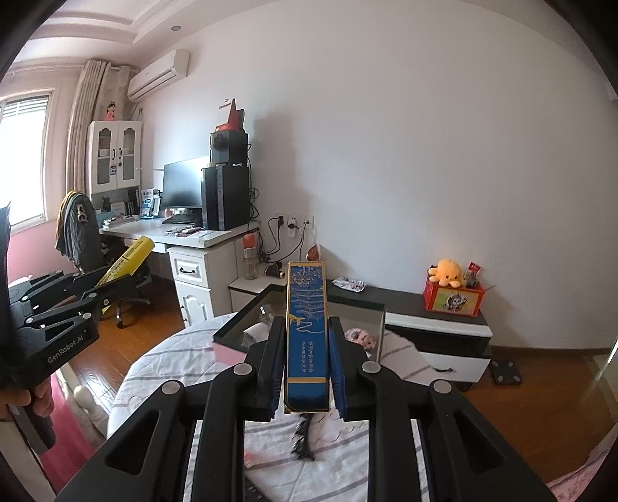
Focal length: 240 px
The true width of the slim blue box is 0.017 metres.
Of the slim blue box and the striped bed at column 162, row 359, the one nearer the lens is the slim blue box.
